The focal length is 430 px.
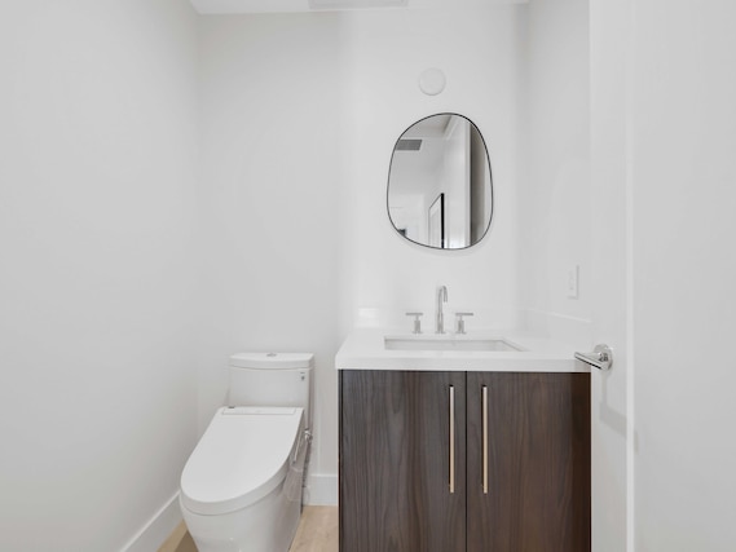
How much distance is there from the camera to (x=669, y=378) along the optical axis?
77 centimetres

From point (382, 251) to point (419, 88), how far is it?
79 centimetres

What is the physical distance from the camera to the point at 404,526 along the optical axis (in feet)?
4.14

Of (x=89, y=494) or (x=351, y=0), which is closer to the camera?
(x=89, y=494)

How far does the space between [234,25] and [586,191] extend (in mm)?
1790

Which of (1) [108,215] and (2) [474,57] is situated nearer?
(1) [108,215]

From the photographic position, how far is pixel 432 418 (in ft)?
4.19

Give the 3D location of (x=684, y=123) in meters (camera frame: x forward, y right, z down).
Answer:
(0.73, 0.52, -0.25)

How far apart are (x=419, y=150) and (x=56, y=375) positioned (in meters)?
1.66

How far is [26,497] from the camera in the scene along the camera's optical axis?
1.12m

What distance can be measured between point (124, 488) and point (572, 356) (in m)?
1.58

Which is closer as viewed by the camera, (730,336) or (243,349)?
(730,336)

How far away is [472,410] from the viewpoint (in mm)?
1274

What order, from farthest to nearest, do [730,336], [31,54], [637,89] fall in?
[31,54], [637,89], [730,336]

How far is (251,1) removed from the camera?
1998 millimetres

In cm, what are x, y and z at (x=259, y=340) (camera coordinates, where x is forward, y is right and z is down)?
(210, -53, 32)

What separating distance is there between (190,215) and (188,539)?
4.64 ft

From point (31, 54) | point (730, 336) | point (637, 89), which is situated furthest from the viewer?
point (31, 54)

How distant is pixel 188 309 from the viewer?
202 cm

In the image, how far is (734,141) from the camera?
63 centimetres

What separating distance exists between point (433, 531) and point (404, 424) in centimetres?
32

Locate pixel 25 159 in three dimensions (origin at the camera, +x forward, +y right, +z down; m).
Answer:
(1.12, -0.91, -0.31)

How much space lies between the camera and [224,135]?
83.1 inches
